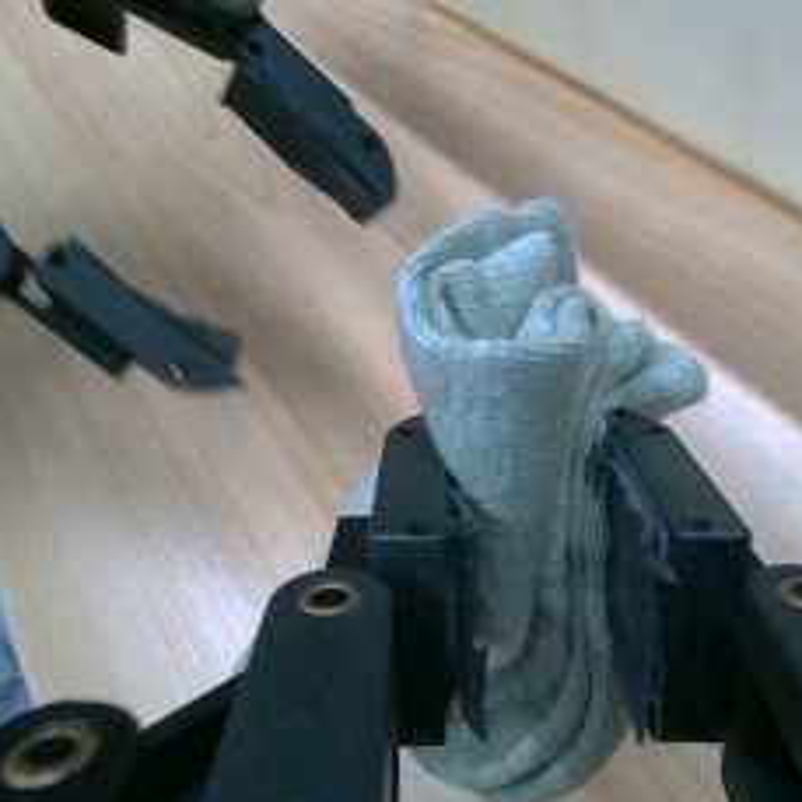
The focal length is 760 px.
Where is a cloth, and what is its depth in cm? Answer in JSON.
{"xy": [527, 362], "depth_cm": 8.1}
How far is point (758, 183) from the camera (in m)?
0.191
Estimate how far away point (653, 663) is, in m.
0.076
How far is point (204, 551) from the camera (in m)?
0.191
